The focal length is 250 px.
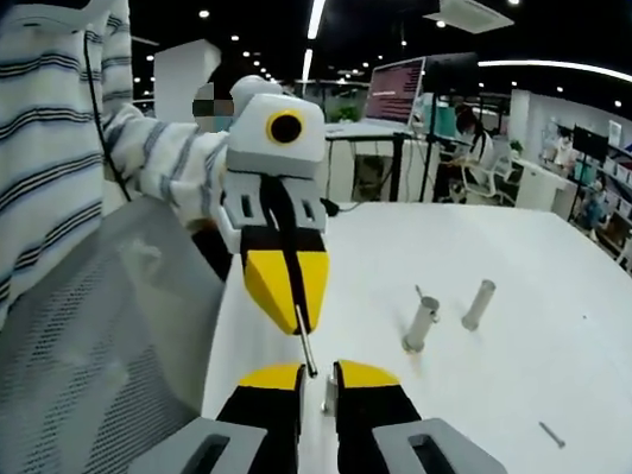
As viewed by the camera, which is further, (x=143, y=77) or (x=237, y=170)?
(x=143, y=77)

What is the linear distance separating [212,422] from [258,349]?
0.202 metres

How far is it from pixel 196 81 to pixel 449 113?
3527mm

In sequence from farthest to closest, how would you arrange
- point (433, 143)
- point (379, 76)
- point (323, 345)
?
1. point (433, 143)
2. point (379, 76)
3. point (323, 345)

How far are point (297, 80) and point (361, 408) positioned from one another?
5872 mm

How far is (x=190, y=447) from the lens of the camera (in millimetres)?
41

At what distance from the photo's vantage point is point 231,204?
6.25 inches

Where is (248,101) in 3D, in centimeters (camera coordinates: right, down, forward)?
(-5.2, -10.7, 17.4)

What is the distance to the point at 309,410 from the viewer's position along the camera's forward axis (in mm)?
183

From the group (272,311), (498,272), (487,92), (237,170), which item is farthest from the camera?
(487,92)

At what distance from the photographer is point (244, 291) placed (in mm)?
324

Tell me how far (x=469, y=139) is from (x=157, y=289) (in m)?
2.489

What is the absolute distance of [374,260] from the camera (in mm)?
392

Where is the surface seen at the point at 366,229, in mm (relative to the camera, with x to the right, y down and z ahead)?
(99, -14, 489)

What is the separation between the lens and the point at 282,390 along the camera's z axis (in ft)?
0.254

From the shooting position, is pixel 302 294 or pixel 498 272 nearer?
pixel 302 294

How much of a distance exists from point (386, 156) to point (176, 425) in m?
2.193

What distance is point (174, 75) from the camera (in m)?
2.865

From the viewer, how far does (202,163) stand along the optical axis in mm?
256

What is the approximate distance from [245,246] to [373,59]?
5.793 metres

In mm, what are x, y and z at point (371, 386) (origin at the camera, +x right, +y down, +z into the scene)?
(21, 55, 80)

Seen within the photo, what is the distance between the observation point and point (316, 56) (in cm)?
437.4

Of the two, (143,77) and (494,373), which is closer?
(494,373)
